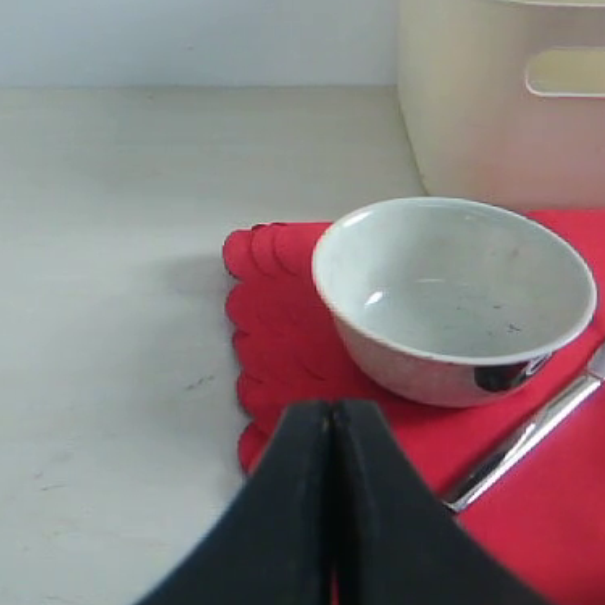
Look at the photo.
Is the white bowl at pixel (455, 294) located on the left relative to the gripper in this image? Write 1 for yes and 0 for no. 0
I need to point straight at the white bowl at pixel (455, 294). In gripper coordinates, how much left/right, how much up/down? 6.6 centimetres to the right and 9.2 centimetres down
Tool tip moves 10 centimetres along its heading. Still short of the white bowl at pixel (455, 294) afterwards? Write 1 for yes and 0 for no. 1
